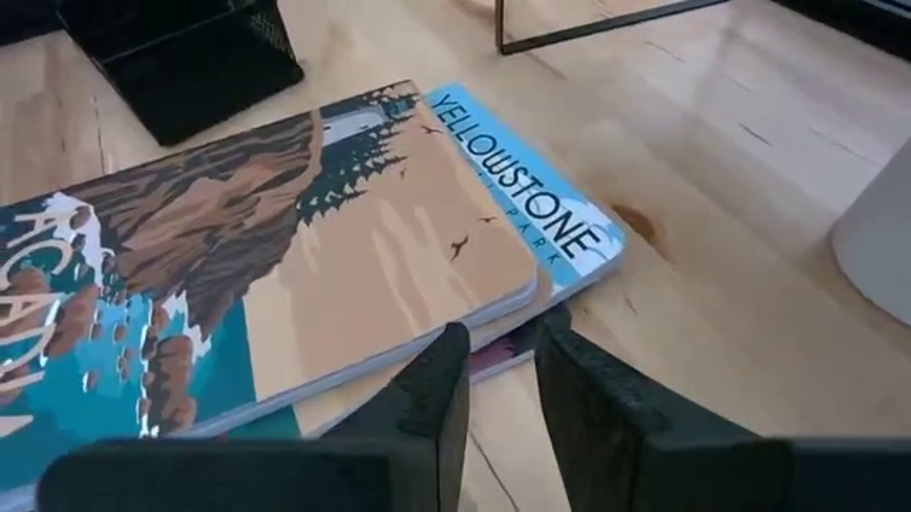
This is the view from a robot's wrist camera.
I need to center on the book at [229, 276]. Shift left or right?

Left.

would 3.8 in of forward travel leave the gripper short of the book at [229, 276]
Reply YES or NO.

NO.

